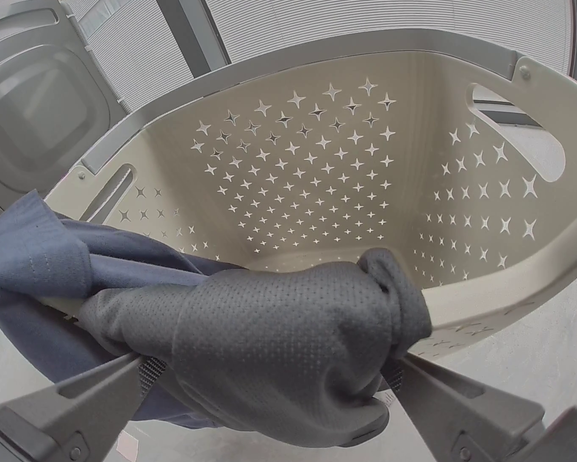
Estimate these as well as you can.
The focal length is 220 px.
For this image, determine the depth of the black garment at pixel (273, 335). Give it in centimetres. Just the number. 4.9
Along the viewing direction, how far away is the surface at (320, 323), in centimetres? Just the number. 4.8
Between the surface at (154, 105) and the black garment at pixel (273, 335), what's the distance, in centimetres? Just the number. 29.2
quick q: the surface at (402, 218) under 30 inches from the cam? yes
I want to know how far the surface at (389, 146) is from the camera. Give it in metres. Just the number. 0.256
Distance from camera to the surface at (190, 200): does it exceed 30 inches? no
